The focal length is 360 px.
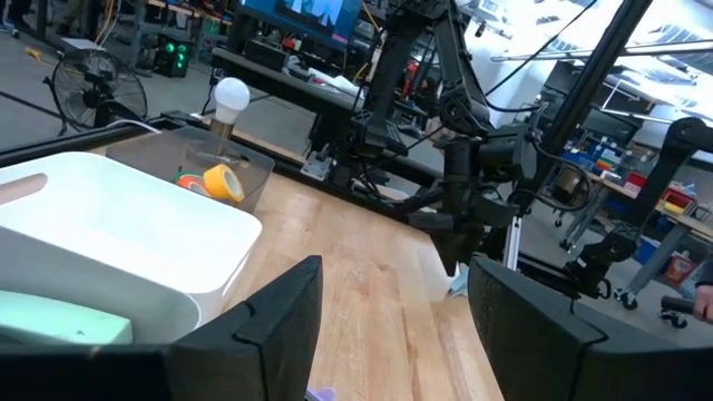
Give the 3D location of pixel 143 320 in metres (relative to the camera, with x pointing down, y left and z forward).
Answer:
(0.077, 0.144, 0.239)

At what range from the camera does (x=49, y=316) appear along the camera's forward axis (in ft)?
0.70

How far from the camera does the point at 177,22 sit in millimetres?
4171

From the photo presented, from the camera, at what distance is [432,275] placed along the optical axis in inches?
23.06

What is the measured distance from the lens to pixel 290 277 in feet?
0.29

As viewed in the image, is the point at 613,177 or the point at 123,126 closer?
the point at 123,126

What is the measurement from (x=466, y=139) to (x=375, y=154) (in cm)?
24.0

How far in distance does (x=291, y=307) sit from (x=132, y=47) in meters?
4.64

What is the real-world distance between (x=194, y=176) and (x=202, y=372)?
50.9cm

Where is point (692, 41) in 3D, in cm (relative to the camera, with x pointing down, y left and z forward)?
(-158.8, -325.1, 349.6)

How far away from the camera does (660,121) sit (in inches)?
167.67

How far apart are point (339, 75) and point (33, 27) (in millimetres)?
3917

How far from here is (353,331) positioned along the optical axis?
39.2cm

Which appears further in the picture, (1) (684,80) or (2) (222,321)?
(1) (684,80)

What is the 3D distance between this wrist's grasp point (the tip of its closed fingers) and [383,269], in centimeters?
44.4

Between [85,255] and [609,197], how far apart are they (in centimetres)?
475.8

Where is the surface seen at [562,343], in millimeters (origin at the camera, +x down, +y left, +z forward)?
(25, -36, 64)

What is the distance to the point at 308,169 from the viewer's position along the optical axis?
755 mm

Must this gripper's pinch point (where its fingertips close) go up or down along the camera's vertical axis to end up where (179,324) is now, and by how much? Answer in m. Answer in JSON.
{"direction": "down", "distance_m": 0.060}

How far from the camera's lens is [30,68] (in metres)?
2.97

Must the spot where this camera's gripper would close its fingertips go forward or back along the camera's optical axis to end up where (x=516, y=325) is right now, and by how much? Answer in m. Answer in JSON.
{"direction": "back", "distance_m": 0.031}

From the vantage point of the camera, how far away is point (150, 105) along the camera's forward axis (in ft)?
10.20

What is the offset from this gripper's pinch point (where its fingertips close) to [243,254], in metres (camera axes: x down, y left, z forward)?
(0.024, 0.109, 0.199)

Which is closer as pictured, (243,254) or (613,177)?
(243,254)

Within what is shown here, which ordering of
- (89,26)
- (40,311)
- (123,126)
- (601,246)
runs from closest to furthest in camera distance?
1. (40,311)
2. (123,126)
3. (601,246)
4. (89,26)

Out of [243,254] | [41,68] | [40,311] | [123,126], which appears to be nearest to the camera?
[40,311]

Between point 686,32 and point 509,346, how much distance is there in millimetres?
4982
